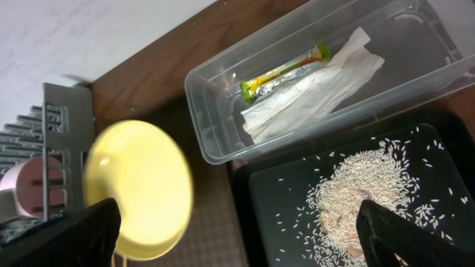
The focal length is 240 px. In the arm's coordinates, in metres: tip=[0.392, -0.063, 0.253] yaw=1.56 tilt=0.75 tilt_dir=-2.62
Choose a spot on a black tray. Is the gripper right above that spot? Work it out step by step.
Black tray: pixel (447, 124)
Where the gripper would land: (318, 193)
Gap right in the image ~ 0.147 m
Gap up in the image ~ 0.080 m
Image right, in the arm's axes = (cos(yaw), sin(yaw)) = (cos(1.56), sin(1.56)) = (0.011, 1.000)
Image up, in the arm's axes = (-sin(yaw), cos(yaw)) = (-1.000, 0.011)
Move = gap right * image right + gap up * image up = 0.147 * (0.011, 1.000) + 0.080 * (-1.000, 0.011) = (-0.078, 0.148) m
Target = tip + move = (0.392, -0.063) + (-0.078, 0.148) = (0.314, 0.085) m
Distance to move = sqrt((-0.078)**2 + 0.148**2) = 0.167 m
Lined up (within 0.02 m)? 0.167 >= 0.02, so no
